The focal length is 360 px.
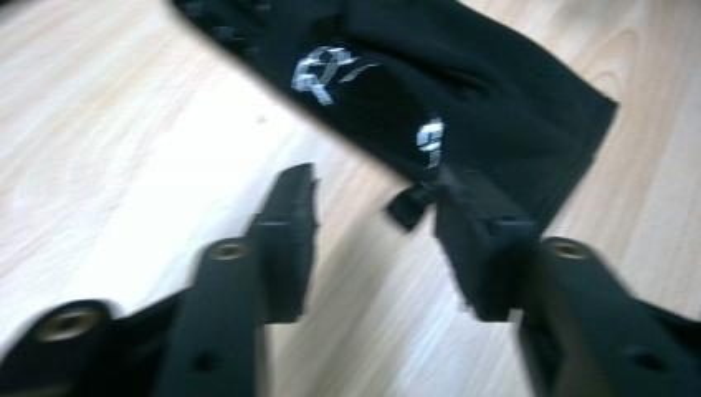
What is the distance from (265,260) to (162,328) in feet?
0.07

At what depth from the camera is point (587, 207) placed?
0.15 metres

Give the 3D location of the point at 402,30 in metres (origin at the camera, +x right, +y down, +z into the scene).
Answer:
(0.024, -0.078, 0.167)

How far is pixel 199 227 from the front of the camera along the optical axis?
0.13m

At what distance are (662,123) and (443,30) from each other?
0.12 metres

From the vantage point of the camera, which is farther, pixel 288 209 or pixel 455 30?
pixel 455 30

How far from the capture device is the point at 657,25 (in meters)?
0.20

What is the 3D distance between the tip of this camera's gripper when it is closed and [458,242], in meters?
0.03

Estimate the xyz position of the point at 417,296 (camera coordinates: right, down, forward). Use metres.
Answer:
(0.024, 0.036, 0.131)

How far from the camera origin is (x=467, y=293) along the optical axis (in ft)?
0.27

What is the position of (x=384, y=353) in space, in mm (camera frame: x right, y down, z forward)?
(12, 53, 123)

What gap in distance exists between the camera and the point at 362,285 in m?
0.13

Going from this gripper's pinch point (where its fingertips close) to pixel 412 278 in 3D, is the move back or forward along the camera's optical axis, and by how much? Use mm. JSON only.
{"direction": "forward", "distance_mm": 22}

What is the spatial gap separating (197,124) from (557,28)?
189 mm

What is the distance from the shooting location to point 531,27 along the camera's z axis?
7.42 inches

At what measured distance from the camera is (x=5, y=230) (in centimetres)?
12.4

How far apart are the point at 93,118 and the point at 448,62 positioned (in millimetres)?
152

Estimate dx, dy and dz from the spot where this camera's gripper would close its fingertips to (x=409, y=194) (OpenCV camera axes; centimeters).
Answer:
(1.3, -0.4, 3.2)

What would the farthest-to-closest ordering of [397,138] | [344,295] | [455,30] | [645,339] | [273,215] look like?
1. [455,30]
2. [397,138]
3. [344,295]
4. [273,215]
5. [645,339]

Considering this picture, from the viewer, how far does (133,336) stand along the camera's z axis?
0.06 m

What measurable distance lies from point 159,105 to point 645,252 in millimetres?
211

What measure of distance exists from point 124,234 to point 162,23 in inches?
3.91

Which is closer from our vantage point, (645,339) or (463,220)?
(645,339)

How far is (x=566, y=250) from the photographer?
7.2 centimetres

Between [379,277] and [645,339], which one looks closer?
[645,339]

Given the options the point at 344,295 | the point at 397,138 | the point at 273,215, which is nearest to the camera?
the point at 273,215

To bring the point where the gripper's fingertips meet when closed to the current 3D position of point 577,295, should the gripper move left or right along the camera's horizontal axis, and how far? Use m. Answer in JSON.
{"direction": "right", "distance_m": 0.028}
